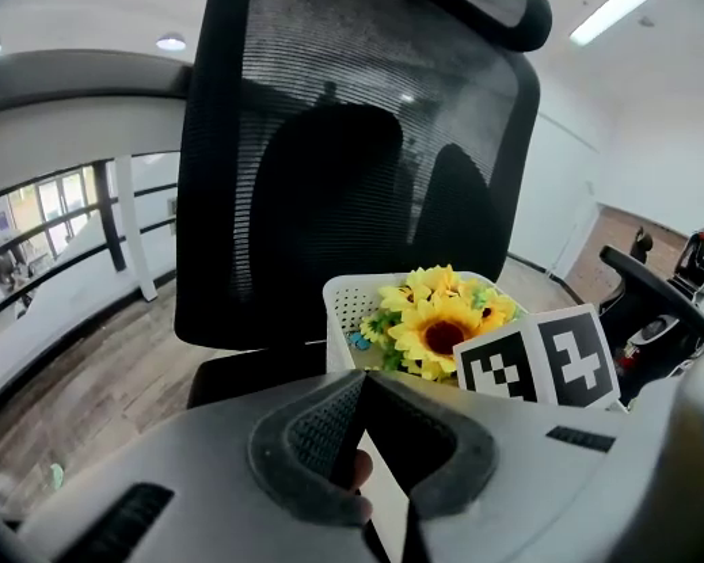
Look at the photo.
**Question:** Of the two, the spot at pixel (536, 258) and the spot at pixel (311, 251), which one is farther back? Format: JSON
**Answer:** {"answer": "spot at pixel (536, 258)"}

**Question:** Which has the larger distance to the camera, the spot at pixel (385, 272) or the spot at pixel (369, 94)? Format: JSON
**Answer:** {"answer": "spot at pixel (385, 272)"}

**Question:** For this image, determine the depth of the spot at pixel (452, 255). (Unit: cm) Format: JSON
**Answer:** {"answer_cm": 27.0}

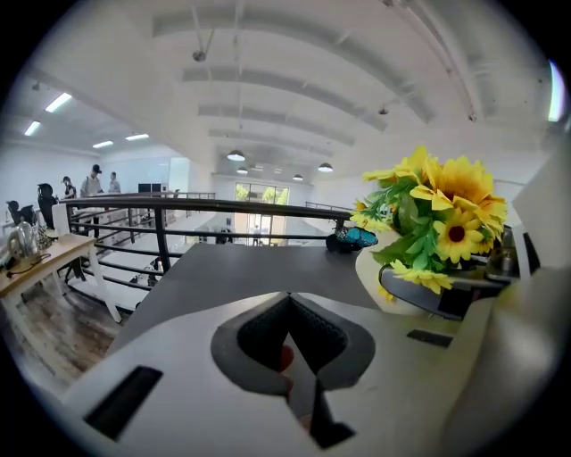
**Question:** Of the two, the spot at pixel (302, 224) and the spot at pixel (277, 152), which one is farther back? Format: JSON
**Answer:** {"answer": "spot at pixel (302, 224)"}

**Question:** Which has the larger distance to the camera, the spot at pixel (365, 189) or the spot at pixel (177, 270)? Format: JSON
**Answer:** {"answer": "spot at pixel (365, 189)"}

**Question:** For this image, determine the depth of the spot at pixel (212, 294). (Unit: cm) Format: JSON
**Answer:** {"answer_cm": 38.9}

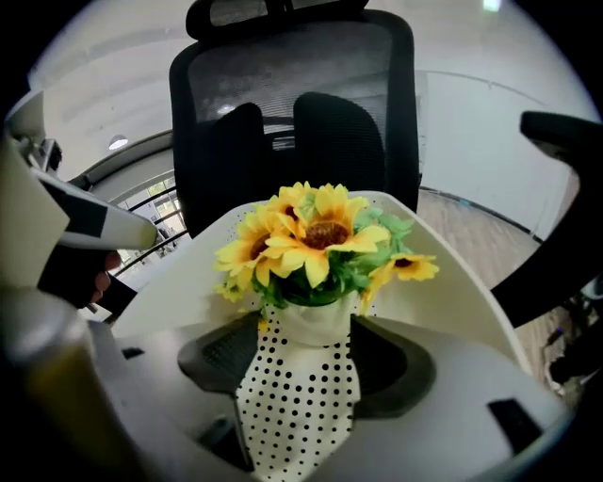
**Question:** Of the two, the spot at pixel (191, 149) and the spot at pixel (368, 118), which one is farther back? Format: JSON
**Answer:** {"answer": "spot at pixel (191, 149)"}

**Question:** Which has the larger distance to the camera, the spot at pixel (240, 209) or the spot at pixel (215, 239)? Format: JSON
**Answer:** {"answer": "spot at pixel (240, 209)"}

**Question:** For this image, determine the depth of the spot at pixel (430, 230). (Unit: cm) Format: JSON
**Answer:** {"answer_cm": 11.2}

